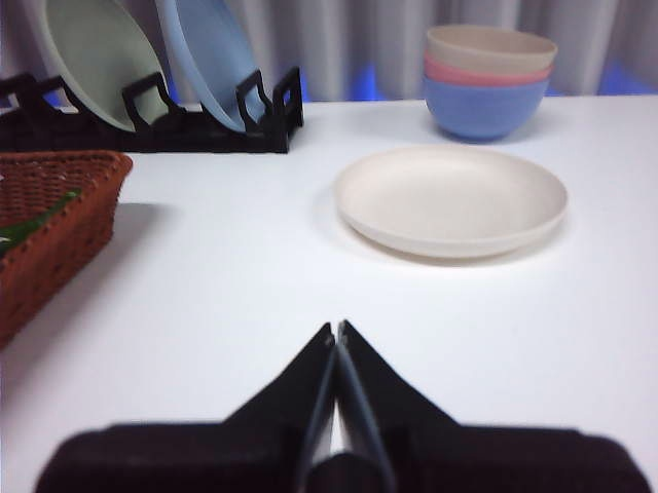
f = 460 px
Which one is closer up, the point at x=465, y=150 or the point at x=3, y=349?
point at x=3, y=349
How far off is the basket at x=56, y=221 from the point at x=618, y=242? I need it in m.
0.419
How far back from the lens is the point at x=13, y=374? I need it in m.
0.282
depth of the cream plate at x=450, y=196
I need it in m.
0.446
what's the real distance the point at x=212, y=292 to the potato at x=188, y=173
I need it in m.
Potato not found
